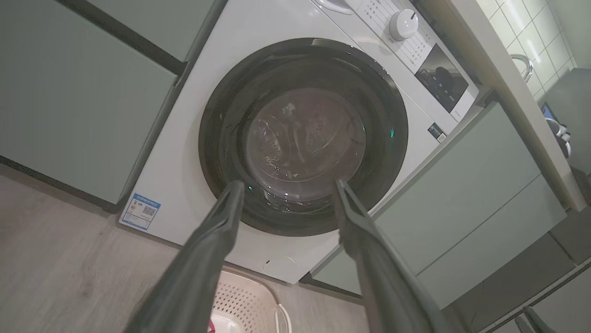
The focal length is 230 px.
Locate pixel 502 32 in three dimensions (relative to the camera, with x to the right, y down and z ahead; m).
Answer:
(1.029, -0.627, 1.074)

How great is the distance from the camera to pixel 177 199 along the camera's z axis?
584 millimetres

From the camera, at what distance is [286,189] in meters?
0.64

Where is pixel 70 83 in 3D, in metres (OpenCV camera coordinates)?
(-0.443, -0.150, 0.429)

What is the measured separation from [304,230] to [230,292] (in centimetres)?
25.1

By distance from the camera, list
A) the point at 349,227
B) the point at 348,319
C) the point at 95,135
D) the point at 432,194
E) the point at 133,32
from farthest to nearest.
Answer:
1. the point at 348,319
2. the point at 432,194
3. the point at 95,135
4. the point at 133,32
5. the point at 349,227

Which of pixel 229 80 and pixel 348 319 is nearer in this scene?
pixel 229 80

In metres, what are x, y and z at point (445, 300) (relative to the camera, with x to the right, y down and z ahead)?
(0.736, 0.693, 1.080)

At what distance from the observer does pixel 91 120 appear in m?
0.47

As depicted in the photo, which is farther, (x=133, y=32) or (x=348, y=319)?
(x=348, y=319)

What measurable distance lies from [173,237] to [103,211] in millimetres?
213

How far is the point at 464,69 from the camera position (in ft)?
1.78

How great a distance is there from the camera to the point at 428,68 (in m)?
0.50

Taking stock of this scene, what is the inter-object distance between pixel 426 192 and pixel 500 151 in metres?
0.25

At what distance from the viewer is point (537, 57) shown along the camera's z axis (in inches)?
46.41

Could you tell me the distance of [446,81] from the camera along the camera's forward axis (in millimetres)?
529

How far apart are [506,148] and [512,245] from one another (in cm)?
58.5

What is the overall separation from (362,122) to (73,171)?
2.303 ft

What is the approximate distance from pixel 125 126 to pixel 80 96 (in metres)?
0.10

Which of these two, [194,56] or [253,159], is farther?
[253,159]

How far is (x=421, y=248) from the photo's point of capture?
82.4 centimetres

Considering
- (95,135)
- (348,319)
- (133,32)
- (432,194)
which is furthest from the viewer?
(348,319)

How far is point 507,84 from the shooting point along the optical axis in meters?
0.56
